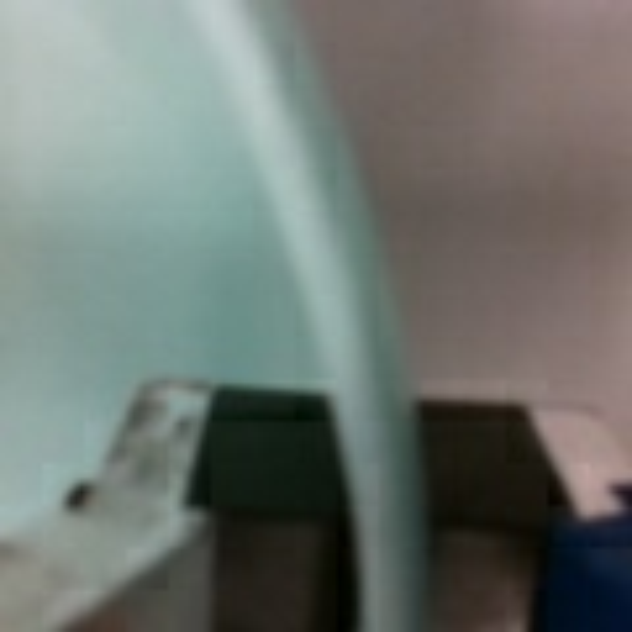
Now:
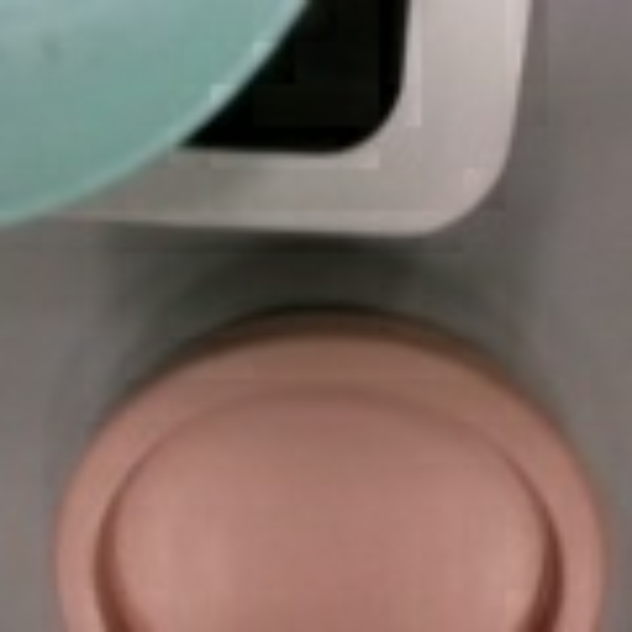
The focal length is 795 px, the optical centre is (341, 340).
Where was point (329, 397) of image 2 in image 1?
out of view
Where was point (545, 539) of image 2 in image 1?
out of view
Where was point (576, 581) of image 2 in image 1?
out of view
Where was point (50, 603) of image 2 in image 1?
out of view
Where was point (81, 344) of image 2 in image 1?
out of view
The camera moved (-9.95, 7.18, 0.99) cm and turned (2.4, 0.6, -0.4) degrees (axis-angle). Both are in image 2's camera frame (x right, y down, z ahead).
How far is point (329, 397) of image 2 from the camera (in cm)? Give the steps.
Match in image 1: out of view, so can't triangulate
Depth by eye ≈ 19.6 cm
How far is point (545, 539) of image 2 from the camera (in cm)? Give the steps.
Match in image 1: out of view, so can't triangulate
Depth by eye ≈ 20.2 cm
